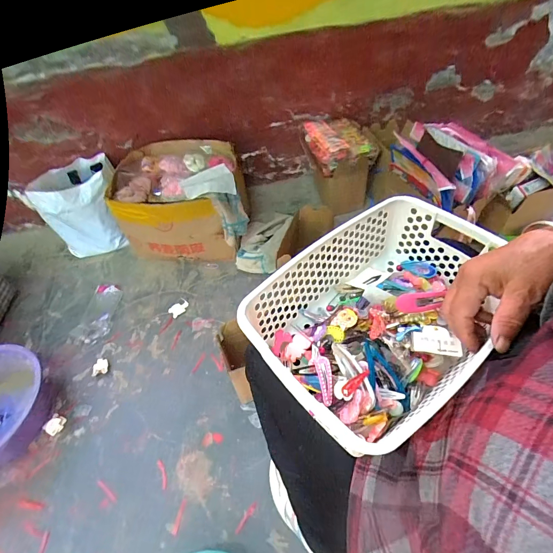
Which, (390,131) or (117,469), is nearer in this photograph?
(117,469)

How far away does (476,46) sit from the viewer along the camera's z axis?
1071 millimetres

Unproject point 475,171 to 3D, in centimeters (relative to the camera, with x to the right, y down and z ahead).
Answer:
(48.3, -25.5, 78.7)

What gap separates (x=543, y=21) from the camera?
1116 mm

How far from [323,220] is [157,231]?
0.506m

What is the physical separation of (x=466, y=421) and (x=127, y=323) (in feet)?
3.179

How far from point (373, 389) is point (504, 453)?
0.175 metres

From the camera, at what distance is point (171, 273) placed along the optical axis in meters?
1.102

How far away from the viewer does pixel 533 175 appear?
33.69 inches

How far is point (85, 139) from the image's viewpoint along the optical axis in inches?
45.07

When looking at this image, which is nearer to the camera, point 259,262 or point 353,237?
point 353,237

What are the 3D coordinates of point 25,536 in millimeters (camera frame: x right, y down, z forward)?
(-496, 514, 642)

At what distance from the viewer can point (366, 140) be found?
1067 mm

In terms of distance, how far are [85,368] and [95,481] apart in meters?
0.306

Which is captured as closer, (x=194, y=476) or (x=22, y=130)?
(x=194, y=476)

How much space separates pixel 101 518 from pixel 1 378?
1.606ft

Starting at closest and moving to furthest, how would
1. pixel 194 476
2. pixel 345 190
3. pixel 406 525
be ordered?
pixel 406 525 → pixel 194 476 → pixel 345 190

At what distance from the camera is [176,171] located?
41.81 inches

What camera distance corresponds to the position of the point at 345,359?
0.355 metres

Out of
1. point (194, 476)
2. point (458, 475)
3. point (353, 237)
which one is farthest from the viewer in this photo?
point (194, 476)

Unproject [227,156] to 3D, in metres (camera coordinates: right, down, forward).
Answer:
(-0.163, -0.400, 1.080)

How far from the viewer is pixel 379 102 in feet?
4.089

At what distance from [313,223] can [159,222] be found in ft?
1.499
